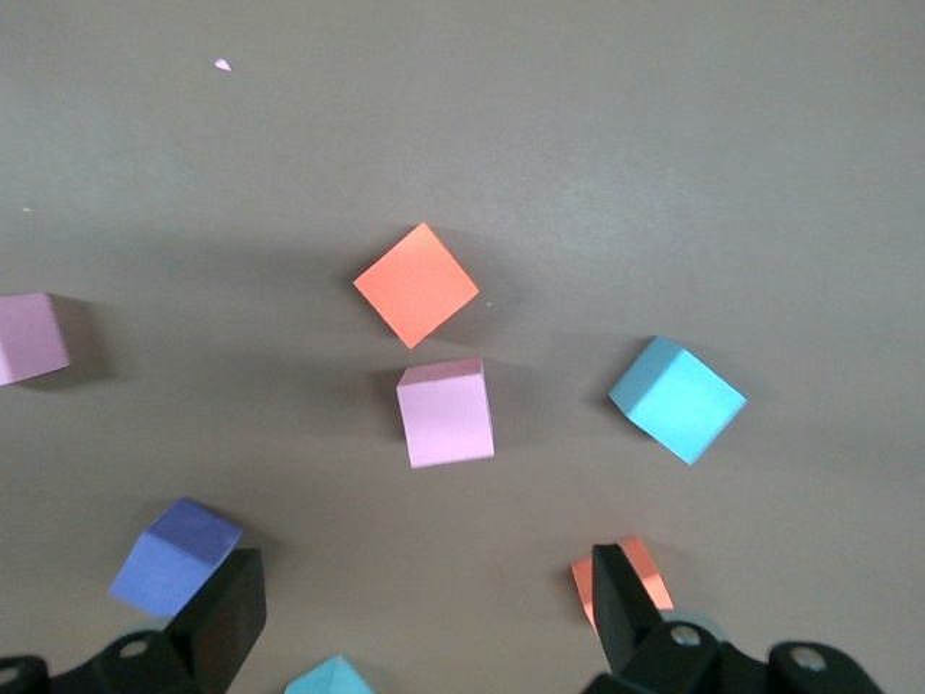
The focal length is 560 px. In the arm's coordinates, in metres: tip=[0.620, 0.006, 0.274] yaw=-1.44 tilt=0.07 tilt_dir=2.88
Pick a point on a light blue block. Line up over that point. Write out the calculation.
Light blue block: at (669, 393)
Going straight down, the gripper lands at: (455, 377)
Gap right in the picture ≈ 0.146 m
Gap up in the picture ≈ -0.012 m
Picture right, in the arm's axes = (cos(yaw), sin(yaw)) = (cos(-1.44), sin(-1.44)) = (0.130, -0.991)
Picture up, in the arm's axes = (-sin(yaw), cos(yaw)) = (0.991, 0.130)
Move = gap right · picture right + gap up · picture up = 0.146 · (0.130, -0.991) + (-0.012) · (0.991, 0.130) = (0.007, -0.146) m
New position = tip + move = (0.620, 0.006) + (0.007, -0.146) = (0.627, -0.140) m
Distance to move = √(0.007² + (-0.146)²) = 0.146 m
Lined up before moving (within 0.02 m)? 0.146 ≥ 0.02, so no
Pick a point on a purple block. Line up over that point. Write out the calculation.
Purple block: at (441, 396)
Going straight down, the gripper lands at: (455, 377)
Gap right in the picture ≈ -0.010 m
Gap up in the picture ≈ -0.012 m
Picture right, in the arm's axes = (cos(yaw), sin(yaw)) = (cos(-1.44), sin(-1.44)) = (0.130, -0.991)
Picture up, in the arm's axes = (-sin(yaw), cos(yaw)) = (0.991, 0.130)
Move = gap right · picture right + gap up · picture up = -0.010 · (0.130, -0.991) + (-0.012) · (0.991, 0.130) = (-0.013, 0.008) m
New position = tip + move = (0.620, 0.006) + (-0.013, 0.008) = (0.607, 0.014) m
Distance to move = √((-0.013)² + 0.008²) = 0.015 m
Lined up before moving (within 0.02 m)? 0.015 < 0.02, so yes
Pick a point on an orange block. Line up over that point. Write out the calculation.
Orange block: at (415, 285)
Going straight down, the gripper lands at: (455, 377)
Gap right in the picture ≈ -0.026 m
Gap up in the picture ≈ 0.063 m
Picture right, in the arm's axes = (cos(yaw), sin(yaw)) = (cos(-1.44), sin(-1.44)) = (0.130, -0.991)
Picture up, in the arm's axes = (-sin(yaw), cos(yaw)) = (0.991, 0.130)
Move = gap right · picture right + gap up · picture up = -0.026 · (0.130, -0.991) + 0.063 · (0.991, 0.130) = (0.059, 0.034) m
New position = tip + move = (0.620, 0.006) + (0.059, 0.034) = (0.679, 0.040) m
Distance to move = √(0.059² + 0.034²) = 0.068 m
Lined up before moving (within 0.02 m)? 0.068 ≥ 0.02, so no
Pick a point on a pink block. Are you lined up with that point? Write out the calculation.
Pink block: at (33, 350)
Going straight down, the gripper lands at: (455, 377)
Gap right in the picture ≈ -0.312 m
Gap up in the picture ≈ 0.018 m
Picture right, in the arm's axes = (cos(yaw), sin(yaw)) = (cos(-1.44), sin(-1.44)) = (0.130, -0.991)
Picture up, in the arm's axes = (-sin(yaw), cos(yaw)) = (0.991, 0.130)
Move = gap right · picture right + gap up · picture up = -0.312 · (0.130, -0.991) + 0.018 · (0.991, 0.130) = (-0.023, 0.312) m
New position = tip + move = (0.620, 0.006) + (-0.023, 0.312) = (0.597, 0.318) m
Distance to move = √((-0.023)² + 0.312²) = 0.313 m
Lined up (within 0.02 m)? 0.313 ≥ 0.02, so no
